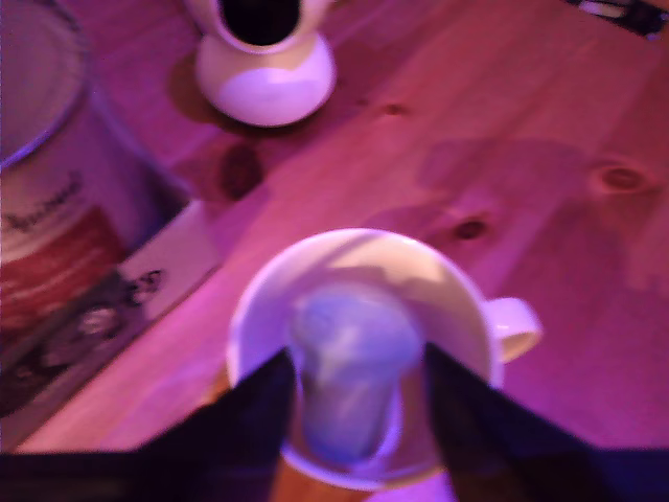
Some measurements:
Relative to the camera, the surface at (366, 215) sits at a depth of 26.4 centimetres.
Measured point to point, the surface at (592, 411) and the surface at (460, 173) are 14.4 centimetres apart.
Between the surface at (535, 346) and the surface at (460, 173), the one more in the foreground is the surface at (535, 346).
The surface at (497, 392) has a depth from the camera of 10.0 centimetres.
